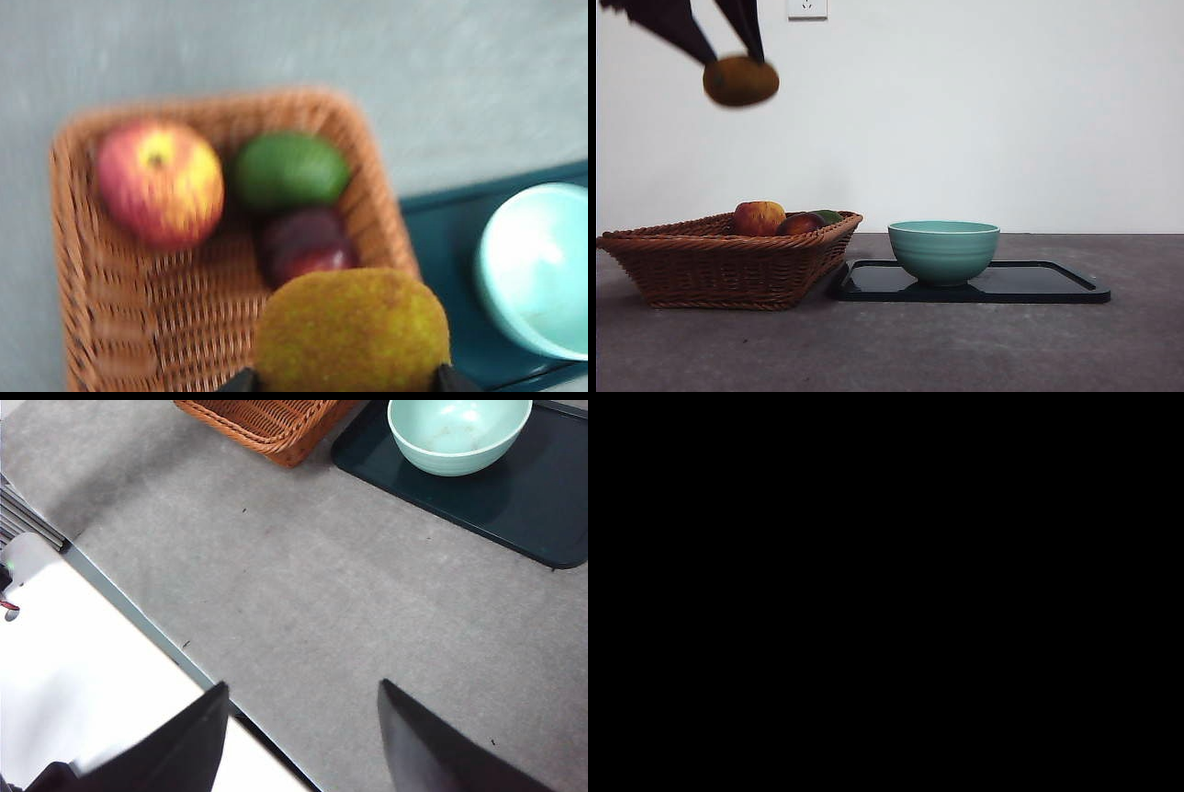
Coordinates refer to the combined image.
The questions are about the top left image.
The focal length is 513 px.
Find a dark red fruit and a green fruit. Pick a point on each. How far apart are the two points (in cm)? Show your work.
Dark red fruit: at (305, 245), depth ≈ 30.4 cm
Green fruit: at (288, 170), depth ≈ 32.4 cm
Difference in the image plane ≈ 4.9 cm
Depth difference = 32.4 - 30.4 = 2.0 cm
Distance = √(difference in the image plane² + depth difference²) = √(4.9² + 2.0²) = 5.3 cm
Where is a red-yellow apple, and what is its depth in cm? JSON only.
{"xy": [159, 182], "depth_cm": 28.9}
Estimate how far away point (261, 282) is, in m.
0.348
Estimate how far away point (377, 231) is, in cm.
32.7
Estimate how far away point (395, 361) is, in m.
0.110
